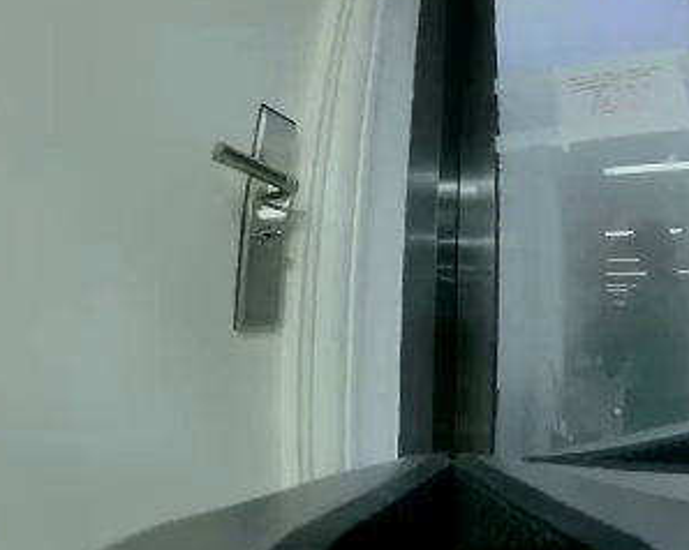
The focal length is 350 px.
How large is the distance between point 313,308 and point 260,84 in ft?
1.156

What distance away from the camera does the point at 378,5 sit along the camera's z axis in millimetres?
654

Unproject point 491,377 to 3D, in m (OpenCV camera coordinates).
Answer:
(0.325, 0.240, 0.724)

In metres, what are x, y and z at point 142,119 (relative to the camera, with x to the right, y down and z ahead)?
(-0.243, -0.177, 0.388)

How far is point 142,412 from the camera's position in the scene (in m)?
0.381

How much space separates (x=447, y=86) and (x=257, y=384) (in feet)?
2.569

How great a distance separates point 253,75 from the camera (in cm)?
50.2

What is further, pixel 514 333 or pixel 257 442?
pixel 514 333

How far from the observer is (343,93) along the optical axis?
60.3cm

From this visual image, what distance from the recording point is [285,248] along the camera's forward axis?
544mm

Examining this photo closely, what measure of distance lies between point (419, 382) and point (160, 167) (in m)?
0.600

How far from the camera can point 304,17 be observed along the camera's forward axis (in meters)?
0.569

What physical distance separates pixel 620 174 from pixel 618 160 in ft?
0.115

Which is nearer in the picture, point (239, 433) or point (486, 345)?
point (239, 433)

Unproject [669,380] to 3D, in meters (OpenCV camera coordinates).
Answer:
(0.627, 0.217, 0.475)

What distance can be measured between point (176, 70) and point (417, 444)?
77.9 cm

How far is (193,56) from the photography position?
0.428 metres

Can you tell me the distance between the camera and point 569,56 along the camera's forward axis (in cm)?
67.1

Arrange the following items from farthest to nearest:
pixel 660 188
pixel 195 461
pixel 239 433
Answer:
pixel 660 188, pixel 239 433, pixel 195 461

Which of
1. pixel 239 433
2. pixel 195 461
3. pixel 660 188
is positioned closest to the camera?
pixel 195 461

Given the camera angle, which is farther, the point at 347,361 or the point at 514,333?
the point at 514,333

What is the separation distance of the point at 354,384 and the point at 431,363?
0.197m

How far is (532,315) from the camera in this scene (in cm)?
68.5
